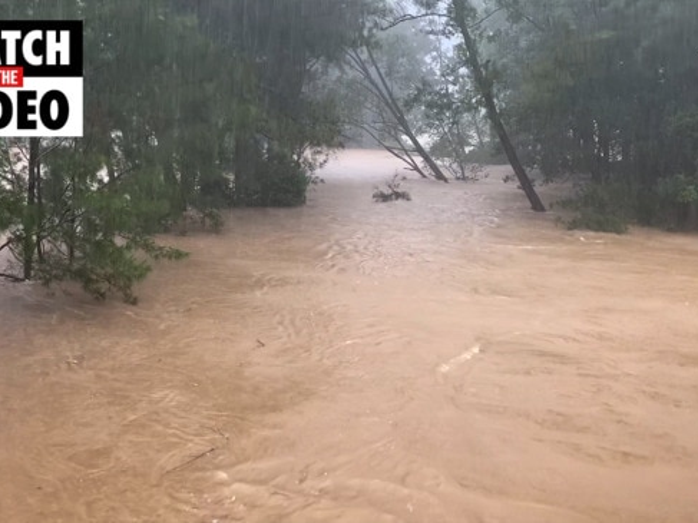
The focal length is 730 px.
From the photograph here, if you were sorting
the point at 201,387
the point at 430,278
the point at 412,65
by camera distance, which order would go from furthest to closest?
the point at 412,65
the point at 430,278
the point at 201,387

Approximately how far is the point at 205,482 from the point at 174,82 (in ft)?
26.2

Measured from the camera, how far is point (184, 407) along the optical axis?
17.6ft

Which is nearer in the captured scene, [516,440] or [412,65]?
[516,440]

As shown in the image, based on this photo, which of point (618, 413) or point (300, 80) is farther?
point (300, 80)

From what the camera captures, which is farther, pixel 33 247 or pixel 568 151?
pixel 568 151

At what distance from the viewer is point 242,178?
16379 mm

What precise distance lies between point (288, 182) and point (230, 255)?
19.5 ft

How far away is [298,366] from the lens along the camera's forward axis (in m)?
6.32

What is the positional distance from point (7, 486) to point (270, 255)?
7.43 m

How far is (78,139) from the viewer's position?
846 cm

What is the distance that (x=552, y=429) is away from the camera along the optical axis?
16.5 ft

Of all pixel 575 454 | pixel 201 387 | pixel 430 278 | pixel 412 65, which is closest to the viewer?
pixel 575 454

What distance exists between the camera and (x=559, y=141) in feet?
59.0

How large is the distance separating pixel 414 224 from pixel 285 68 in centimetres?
530

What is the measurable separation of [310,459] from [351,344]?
7.91 ft

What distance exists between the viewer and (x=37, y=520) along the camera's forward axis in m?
3.86

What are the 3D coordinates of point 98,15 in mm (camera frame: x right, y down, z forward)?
(-3049, -2999, 8910)

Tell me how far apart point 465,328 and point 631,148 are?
10.8m

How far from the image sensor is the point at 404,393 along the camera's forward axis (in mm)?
5698

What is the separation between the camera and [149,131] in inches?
412

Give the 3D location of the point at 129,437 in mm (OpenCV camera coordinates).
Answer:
(-1455, 1171, 4859)

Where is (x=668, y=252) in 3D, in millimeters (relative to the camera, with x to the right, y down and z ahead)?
(5426, -146, 12184)
